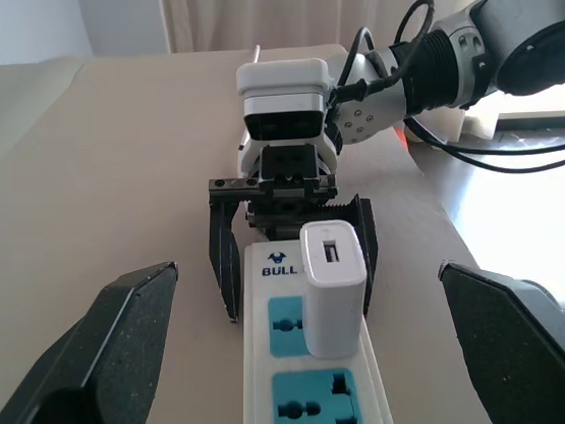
Looking at the picture, what's the actual width of the charger?
Answer:
23 mm
Determine the length of the charger.
Answer:
61 mm
Looking at this photo, is the long white plastic power strip or the charger farther from where the picture was taken?
Answer:
the long white plastic power strip
